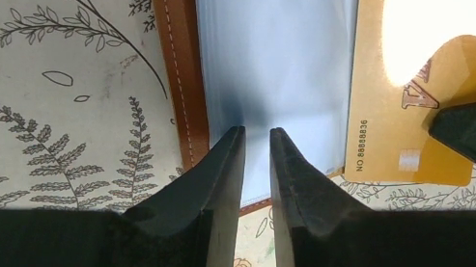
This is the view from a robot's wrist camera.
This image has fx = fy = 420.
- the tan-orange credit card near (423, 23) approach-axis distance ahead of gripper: 4 cm
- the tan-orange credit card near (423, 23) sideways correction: Right 6 cm
